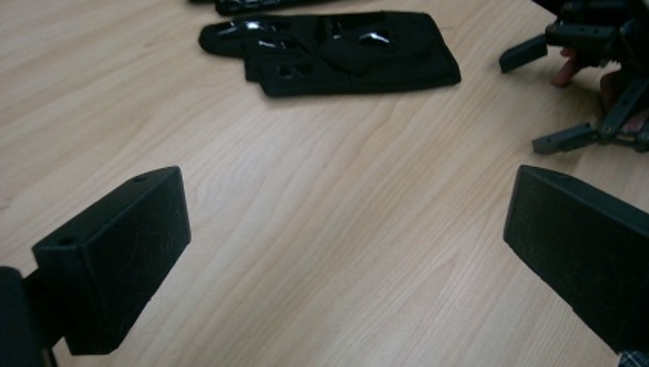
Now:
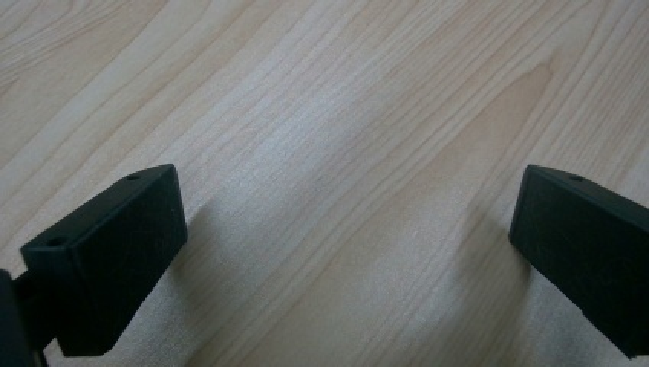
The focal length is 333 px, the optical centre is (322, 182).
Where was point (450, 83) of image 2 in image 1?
[403, 268]
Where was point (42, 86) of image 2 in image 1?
[186, 258]
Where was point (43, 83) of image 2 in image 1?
[186, 256]
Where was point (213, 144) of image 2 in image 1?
[282, 302]
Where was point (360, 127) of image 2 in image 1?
[356, 295]
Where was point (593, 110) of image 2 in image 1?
[471, 289]
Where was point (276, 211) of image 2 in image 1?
[315, 343]
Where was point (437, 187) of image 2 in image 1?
[392, 331]
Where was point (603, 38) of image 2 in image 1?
[483, 242]
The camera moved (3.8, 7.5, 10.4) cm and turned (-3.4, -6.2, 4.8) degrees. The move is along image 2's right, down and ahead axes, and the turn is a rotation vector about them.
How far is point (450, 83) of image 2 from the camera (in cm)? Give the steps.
Same point in image 1: (403, 268)
Lens distortion: small
Without the rotation = (403, 268) rotated by (3.4, 6.2, -4.8) degrees = (447, 241)
Disparity in y = 241 - 83 = 158 px
Pixels from centre = 241 - 182 = 59 px
Depth = (focal length × move down - pixels from centre × move ahead) / disparity = (333 × 7.5 - 59 × 10.4) / 158 = (2497.5 - 613.6) / 158 = 1883.9 / 158 = 11.9 cm
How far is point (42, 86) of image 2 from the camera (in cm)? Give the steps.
Same point in image 1: (186, 258)
Lens distortion: small
Without the rotation = (186, 258) rotated by (3.4, 6.2, -4.8) degrees = (233, 244)
Disparity in x = 233 - 42 = 191 px
Pixels from centre = 233 - 322 = -89 px
Depth = (focal length × move right - pixels from centre × move ahead) / disparity = (333 × 3.8 - (-89) × 10.4) / 191 = (1265.4 - (-925.6)) / 191 = 2191 / 191 = 11.5 cm
